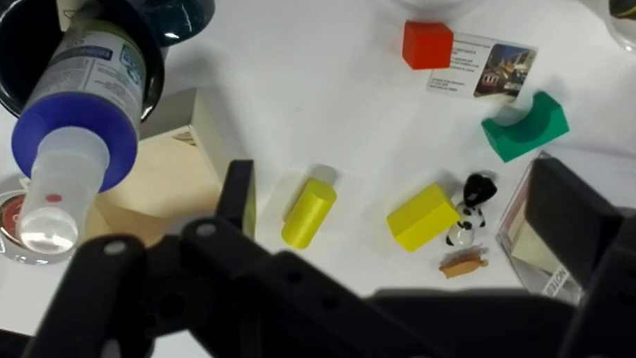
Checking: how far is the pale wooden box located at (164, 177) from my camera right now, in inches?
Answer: Approximately 17.8 inches.
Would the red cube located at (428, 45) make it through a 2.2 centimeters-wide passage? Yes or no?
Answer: no
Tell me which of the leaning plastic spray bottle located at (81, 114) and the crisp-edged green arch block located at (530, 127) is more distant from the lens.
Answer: The crisp-edged green arch block is further.
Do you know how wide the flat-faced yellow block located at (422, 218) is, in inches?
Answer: Something like 1.6 inches.
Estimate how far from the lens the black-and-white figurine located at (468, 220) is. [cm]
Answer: Looks like 49.5 centimeters.
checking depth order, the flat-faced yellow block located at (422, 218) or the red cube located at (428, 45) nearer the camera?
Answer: The nearer one is the red cube.
